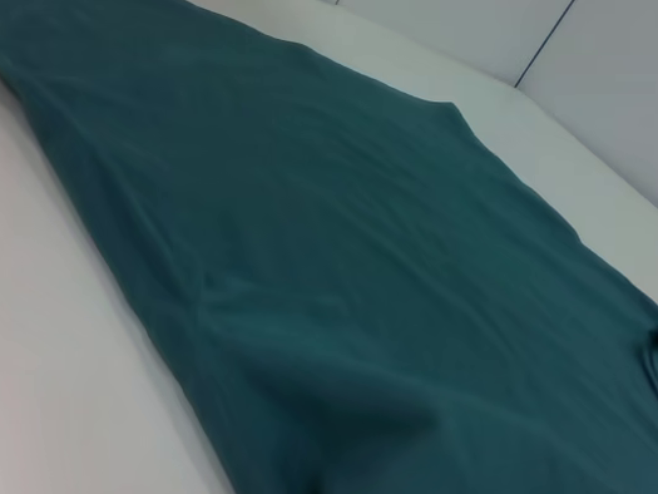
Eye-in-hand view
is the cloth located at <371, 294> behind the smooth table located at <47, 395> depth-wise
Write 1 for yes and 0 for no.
1

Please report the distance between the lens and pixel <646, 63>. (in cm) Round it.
It's roughly 112 cm from the lens.

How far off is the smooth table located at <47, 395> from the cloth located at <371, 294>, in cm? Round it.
Around 20 cm, point to point.

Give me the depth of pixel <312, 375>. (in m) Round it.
It's 0.29 m away.

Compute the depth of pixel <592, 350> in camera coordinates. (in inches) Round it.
About 20 in.

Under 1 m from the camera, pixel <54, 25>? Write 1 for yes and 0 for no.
1

